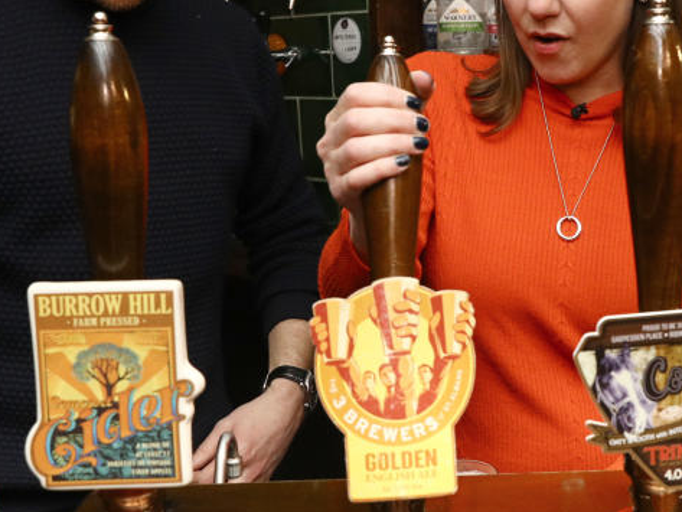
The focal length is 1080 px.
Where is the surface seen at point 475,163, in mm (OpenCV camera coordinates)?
(169, -117, 1357)

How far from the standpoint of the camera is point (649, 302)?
0.72 m

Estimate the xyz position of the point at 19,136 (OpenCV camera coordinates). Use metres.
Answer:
(-0.35, -0.13, 1.16)

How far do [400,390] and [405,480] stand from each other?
0.19 feet

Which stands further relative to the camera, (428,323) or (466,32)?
(466,32)

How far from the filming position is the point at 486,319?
131 centimetres

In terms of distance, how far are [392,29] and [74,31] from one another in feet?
5.11

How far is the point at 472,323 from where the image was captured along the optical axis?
716 millimetres

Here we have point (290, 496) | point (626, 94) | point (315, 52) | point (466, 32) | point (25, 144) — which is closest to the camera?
point (626, 94)

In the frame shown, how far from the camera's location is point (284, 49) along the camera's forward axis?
2.93 meters

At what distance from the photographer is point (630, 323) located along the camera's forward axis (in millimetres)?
688

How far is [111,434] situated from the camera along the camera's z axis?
705 mm

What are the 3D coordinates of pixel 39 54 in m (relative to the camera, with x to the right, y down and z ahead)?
(-0.34, -0.23, 1.19)

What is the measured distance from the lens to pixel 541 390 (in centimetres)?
127

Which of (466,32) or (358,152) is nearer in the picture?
(358,152)

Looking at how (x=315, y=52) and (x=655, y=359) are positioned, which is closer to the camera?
(x=655, y=359)

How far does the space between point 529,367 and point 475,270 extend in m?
0.13

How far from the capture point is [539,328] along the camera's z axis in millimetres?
1284

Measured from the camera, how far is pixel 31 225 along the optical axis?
1167mm

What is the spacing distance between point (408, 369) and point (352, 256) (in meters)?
0.42

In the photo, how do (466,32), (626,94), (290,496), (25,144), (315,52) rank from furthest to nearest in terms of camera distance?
(315,52) > (466,32) > (25,144) > (290,496) > (626,94)

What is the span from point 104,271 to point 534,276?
0.70 m

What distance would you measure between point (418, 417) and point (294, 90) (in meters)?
2.36
